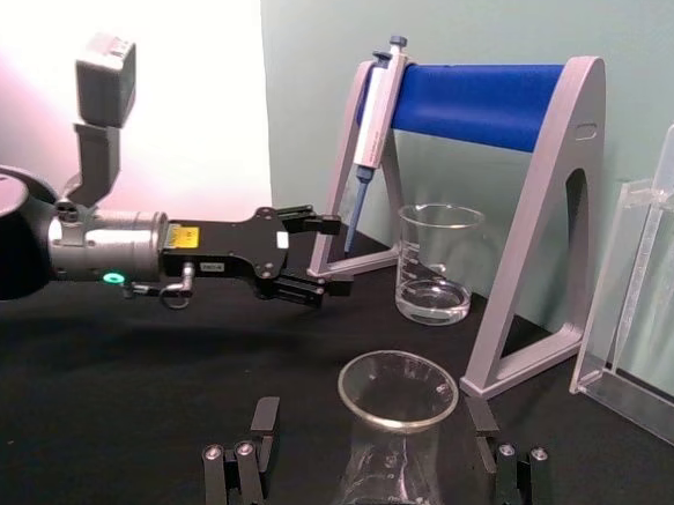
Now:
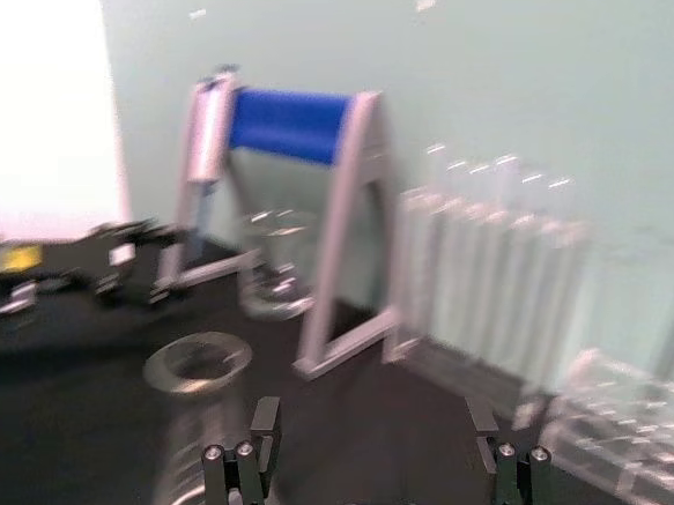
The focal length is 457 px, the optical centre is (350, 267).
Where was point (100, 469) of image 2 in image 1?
hidden
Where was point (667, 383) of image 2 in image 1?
out of view
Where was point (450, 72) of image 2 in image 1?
out of view
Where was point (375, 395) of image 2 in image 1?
[559, 436]
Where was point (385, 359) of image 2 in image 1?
[567, 390]
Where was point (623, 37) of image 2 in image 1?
out of view
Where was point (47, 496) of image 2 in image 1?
[196, 495]
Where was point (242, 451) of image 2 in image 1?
on the gripper
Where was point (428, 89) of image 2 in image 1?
[661, 53]
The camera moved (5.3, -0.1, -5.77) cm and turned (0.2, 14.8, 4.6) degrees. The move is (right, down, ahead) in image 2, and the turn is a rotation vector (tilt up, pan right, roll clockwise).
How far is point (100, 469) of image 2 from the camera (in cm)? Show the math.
Match in image 1: hidden, so can't triangulate
Depth by eye ≈ 33.9 cm
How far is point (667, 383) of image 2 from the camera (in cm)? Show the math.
Match in image 1: out of view, so can't triangulate
Depth by eye ≈ 37.7 cm
